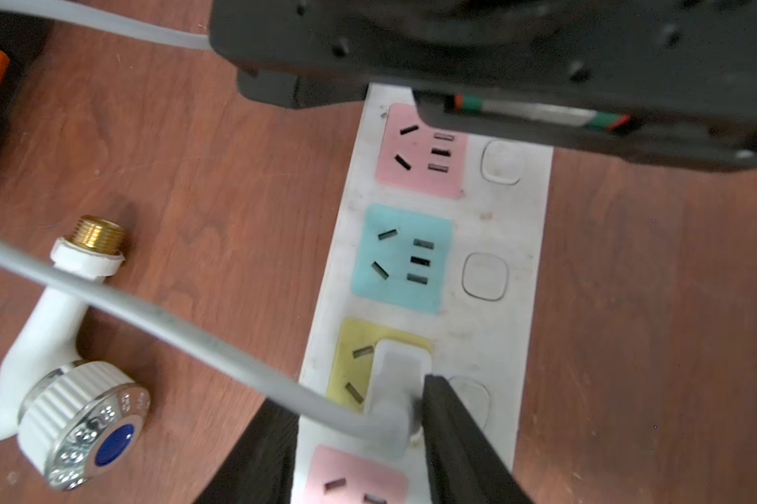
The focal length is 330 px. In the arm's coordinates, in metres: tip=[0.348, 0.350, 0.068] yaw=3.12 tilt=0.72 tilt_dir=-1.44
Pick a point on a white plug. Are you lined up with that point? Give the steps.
White plug: at (401, 371)
Going straight down, the gripper lands at: (375, 393)
Gap right in the image ~ 0.008 m
Gap up in the image ~ 0.006 m
Image right, in the arm's axes = (cos(yaw), sin(yaw)) = (cos(3.12), sin(3.12)) = (-1.000, 0.022)
Image up, in the arm's axes = (-sin(yaw), cos(yaw)) = (-0.022, -1.000)
Move = gap right * image right + gap up * image up = 0.008 * (-1.000, 0.022) + 0.006 * (-0.022, -1.000) = (-0.008, -0.006) m
New position = tip + move = (0.348, 0.350) + (-0.008, -0.006) = (0.340, 0.344) m
Distance to move = sqrt((-0.008)**2 + (-0.006)**2) = 0.010 m
Lined up (within 0.02 m)? 0.010 < 0.02, so yes
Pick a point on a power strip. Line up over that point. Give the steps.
Power strip: at (496, 227)
Going straight down, the gripper lands at: (375, 393)
Gap right in the image ~ 0.043 m
Gap up in the image ~ 0.052 m
Image right, in the arm's axes = (cos(yaw), sin(yaw)) = (cos(3.12), sin(3.12)) = (-1.000, 0.022)
Image up, in the arm's axes = (-sin(yaw), cos(yaw)) = (-0.022, -1.000)
Move = gap right * image right + gap up * image up = 0.043 * (-1.000, 0.022) + 0.052 * (-0.022, -1.000) = (-0.044, -0.051) m
New position = tip + move = (0.348, 0.350) + (-0.044, -0.051) = (0.304, 0.299) m
Distance to move = sqrt((-0.044)**2 + (-0.051)**2) = 0.067 m
Lined up before the move (within 0.02 m)? 0.067 >= 0.02, so no
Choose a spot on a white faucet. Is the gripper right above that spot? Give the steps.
White faucet: at (53, 355)
Going straight down, the gripper lands at: (375, 393)
Gap right in the image ~ -0.146 m
Gap up in the image ~ 0.003 m
Image right, in the arm's axes = (cos(yaw), sin(yaw)) = (cos(3.12), sin(3.12)) = (-1.000, 0.022)
Image up, in the arm's axes = (-sin(yaw), cos(yaw)) = (-0.022, -1.000)
Move = gap right * image right + gap up * image up = -0.146 * (-1.000, 0.022) + 0.003 * (-0.022, -1.000) = (0.146, -0.006) m
New position = tip + move = (0.348, 0.350) + (0.146, -0.006) = (0.494, 0.344) m
Distance to move = sqrt(0.146**2 + (-0.006)**2) = 0.146 m
Lined up (within 0.02 m)? 0.146 >= 0.02, so no
